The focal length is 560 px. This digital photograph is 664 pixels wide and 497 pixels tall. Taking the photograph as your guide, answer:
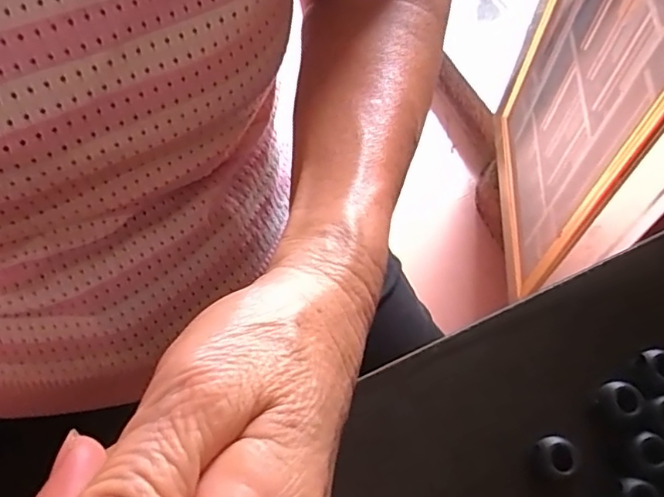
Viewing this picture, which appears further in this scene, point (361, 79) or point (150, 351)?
point (150, 351)

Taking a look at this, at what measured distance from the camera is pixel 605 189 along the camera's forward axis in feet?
1.951

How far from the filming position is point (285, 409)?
13.1 cm

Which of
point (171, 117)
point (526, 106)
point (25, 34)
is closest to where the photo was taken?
point (25, 34)

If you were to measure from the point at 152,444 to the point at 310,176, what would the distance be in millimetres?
128

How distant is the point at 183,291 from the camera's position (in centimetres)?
31.3

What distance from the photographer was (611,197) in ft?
1.903

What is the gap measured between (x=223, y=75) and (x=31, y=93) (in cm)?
7.5

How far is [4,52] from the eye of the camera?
0.645 ft

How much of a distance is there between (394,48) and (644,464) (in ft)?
0.636

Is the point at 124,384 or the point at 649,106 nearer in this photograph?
the point at 124,384

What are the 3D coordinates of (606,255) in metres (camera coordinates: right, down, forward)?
(0.296, 0.007, 0.602)

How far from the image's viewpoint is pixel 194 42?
0.222 metres

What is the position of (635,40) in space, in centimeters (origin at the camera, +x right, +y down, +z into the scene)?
(31.6, -21.6, 58.0)

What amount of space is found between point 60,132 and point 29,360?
14.8 cm

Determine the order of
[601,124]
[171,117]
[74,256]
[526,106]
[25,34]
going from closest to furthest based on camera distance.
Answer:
[25,34], [171,117], [74,256], [601,124], [526,106]

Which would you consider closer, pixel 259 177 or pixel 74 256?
pixel 74 256

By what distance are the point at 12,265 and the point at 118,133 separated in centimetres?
10.2

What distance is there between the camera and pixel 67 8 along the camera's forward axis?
0.640 feet

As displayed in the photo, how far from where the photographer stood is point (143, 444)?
0.120m

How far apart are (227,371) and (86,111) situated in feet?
0.452

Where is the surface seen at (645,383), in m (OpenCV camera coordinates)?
(0.112, 0.048, 0.199)

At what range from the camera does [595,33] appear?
0.688m
